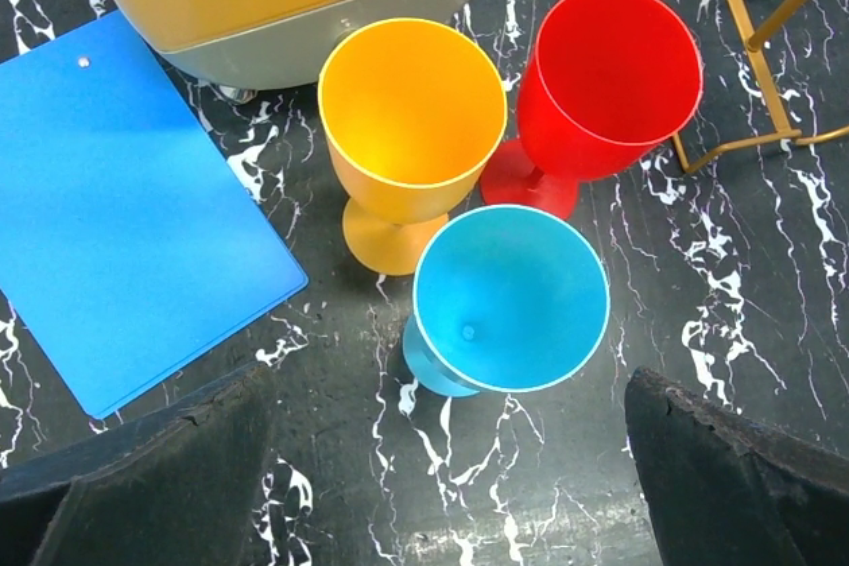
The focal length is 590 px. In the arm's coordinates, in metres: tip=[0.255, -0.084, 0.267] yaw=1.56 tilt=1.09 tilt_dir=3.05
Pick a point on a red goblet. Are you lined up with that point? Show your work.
Red goblet: at (609, 96)
Going straight down, the gripper lands at: (396, 409)
Gap right in the picture ≈ 0.112 m
Gap up in the picture ≈ 0.176 m
Picture right, in the arm's axes = (cos(yaw), sin(yaw)) = (cos(1.56), sin(1.56)) = (0.011, 1.000)
Picture up, in the arm's axes = (-sin(yaw), cos(yaw)) = (-1.000, 0.011)
Move = gap right × picture right + gap up × picture up = 0.112 × (0.011, 1.000) + 0.176 × (-1.000, 0.011) = (-0.175, 0.114) m
New position = tip + move = (0.255, -0.084) + (-0.175, 0.114) = (0.080, 0.030) m
Length of the move = √((-0.175)² + 0.114²) = 0.209 m
Lined up (within 0.02 m)? 0.209 ≥ 0.02, so no
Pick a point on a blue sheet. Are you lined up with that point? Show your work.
Blue sheet: at (109, 221)
Going straight down, the gripper lands at: (396, 409)
Gap right in the picture ≈ -0.191 m
Gap up in the picture ≈ 0.119 m
Picture right, in the arm's axes = (cos(yaw), sin(yaw)) = (cos(1.56), sin(1.56)) = (0.011, 1.000)
Picture up, in the arm's axes = (-sin(yaw), cos(yaw)) = (-1.000, 0.011)
Move = gap right × picture right + gap up × picture up = -0.191 × (0.011, 1.000) + 0.119 × (-1.000, 0.011) = (-0.121, -0.190) m
New position = tip + move = (0.255, -0.084) + (-0.121, -0.190) = (0.134, -0.274) m
Length of the move = √((-0.121)² + (-0.190)²) = 0.225 m
Lined up (within 0.02 m)? 0.225 ≥ 0.02, so no
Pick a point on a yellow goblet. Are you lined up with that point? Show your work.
Yellow goblet: at (411, 89)
Going straight down, the gripper lands at: (396, 409)
Gap right in the picture ≈ -0.004 m
Gap up in the picture ≈ 0.159 m
Picture right, in the arm's axes = (cos(yaw), sin(yaw)) = (cos(1.56), sin(1.56)) = (0.011, 1.000)
Picture up, in the arm's axes = (-sin(yaw), cos(yaw)) = (-1.000, 0.011)
Move = gap right × picture right + gap up × picture up = -0.004 × (0.011, 1.000) + 0.159 × (-1.000, 0.011) = (-0.159, -0.002) m
New position = tip + move = (0.255, -0.084) + (-0.159, -0.002) = (0.096, -0.086) m
Length of the move = √((-0.159)² + (-0.002)²) = 0.159 m
Lined up (within 0.02 m)? 0.159 ≥ 0.02, so no
